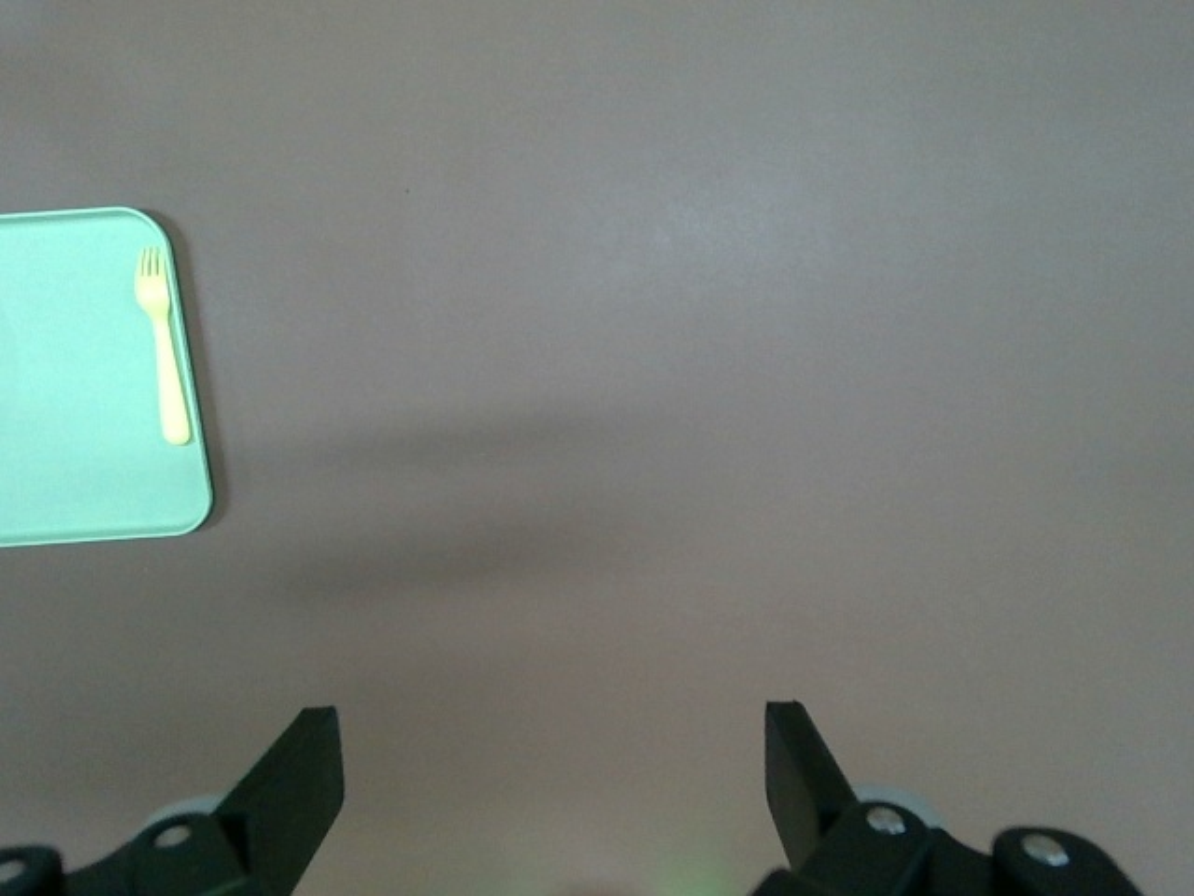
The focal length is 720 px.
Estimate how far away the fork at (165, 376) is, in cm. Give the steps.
Physical span ≈ 15.7 cm
Opposite edges: (145, 249), (176, 445)
Span in pixels = √((176 − 145)² + (445 − 249)²) = 198 px
Depth = focal length × physical span ÷ span in pixels = 720 × 15.7 ÷ 198 = 57.1 cm
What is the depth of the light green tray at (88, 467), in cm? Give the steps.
Physical span ≈ 26.9 cm
Opposite edges: (86, 209), (107, 539)
Span in pixels = √((107 − 86)² + (539 − 209)²) = 331 px
Depth = focal length × physical span ÷ span in pixels = 720 × 26.9 ÷ 331 = 58.5 cm
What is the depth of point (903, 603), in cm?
62.2
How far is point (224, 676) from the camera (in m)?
0.636
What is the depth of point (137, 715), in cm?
64.4
